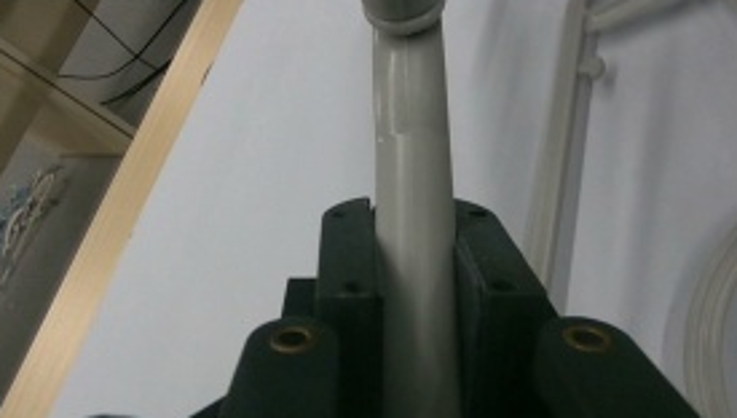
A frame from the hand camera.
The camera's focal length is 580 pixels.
Camera-to-spot at pixel (49,357) range? In meters, please. 0.412 meters
What's the distance to the spot at pixel (523,116) from the camera position? In meters, please. 0.268 meters
Which has the larger depth value, the spot at pixel (261,223) or the spot at pixel (9,73)? The spot at pixel (9,73)
